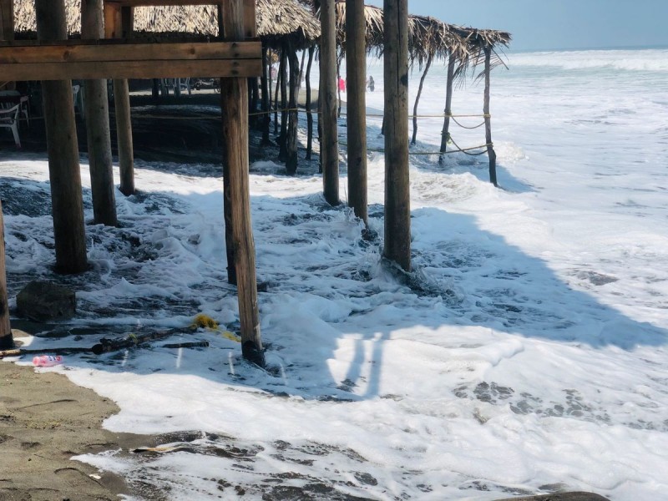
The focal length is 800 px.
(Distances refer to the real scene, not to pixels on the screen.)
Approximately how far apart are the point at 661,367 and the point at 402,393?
251 centimetres

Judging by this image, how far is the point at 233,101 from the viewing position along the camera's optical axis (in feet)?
16.7

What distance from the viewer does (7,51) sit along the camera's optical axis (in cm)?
494

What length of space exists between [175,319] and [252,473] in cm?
318

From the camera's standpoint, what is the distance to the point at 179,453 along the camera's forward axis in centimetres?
377

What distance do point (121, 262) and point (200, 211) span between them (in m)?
2.92

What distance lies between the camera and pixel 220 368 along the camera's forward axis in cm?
545

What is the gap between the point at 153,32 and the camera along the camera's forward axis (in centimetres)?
1258

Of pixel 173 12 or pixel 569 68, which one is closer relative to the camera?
pixel 173 12

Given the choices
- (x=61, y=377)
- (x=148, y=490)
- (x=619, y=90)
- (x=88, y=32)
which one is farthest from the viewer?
(x=619, y=90)

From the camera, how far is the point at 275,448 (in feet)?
13.3

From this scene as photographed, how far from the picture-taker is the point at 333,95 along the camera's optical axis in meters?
11.2

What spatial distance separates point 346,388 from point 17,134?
966 cm

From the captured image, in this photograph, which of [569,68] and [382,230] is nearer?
[382,230]

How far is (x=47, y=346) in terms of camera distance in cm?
543

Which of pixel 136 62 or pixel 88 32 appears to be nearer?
pixel 136 62

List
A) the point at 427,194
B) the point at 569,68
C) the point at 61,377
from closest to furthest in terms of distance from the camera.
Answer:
the point at 61,377
the point at 427,194
the point at 569,68

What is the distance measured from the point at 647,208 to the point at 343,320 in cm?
923

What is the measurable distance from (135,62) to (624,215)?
10846 mm

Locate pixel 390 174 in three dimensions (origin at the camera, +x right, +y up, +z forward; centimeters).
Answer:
(57, 77, 805)

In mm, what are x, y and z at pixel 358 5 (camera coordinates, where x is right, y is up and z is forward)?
(298, 2968, 9633)

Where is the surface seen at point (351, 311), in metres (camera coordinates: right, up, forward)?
(0.17, -0.59, 7.70)

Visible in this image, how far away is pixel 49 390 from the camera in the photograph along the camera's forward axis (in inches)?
176
